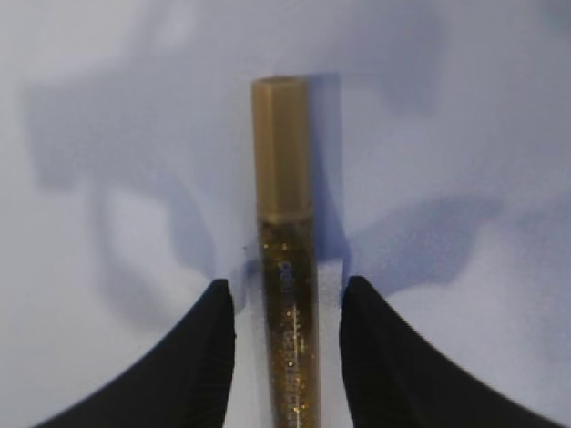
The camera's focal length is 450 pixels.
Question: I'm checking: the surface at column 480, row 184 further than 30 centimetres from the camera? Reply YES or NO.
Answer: NO

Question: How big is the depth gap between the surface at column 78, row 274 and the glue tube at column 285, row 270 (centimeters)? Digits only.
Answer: 2.7

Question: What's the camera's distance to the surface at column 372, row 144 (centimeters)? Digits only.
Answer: 10.9

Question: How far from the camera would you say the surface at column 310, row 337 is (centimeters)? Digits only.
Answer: 11.8

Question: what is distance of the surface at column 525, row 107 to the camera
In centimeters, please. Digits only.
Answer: 10.2

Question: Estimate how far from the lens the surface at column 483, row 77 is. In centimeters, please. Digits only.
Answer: 10.0

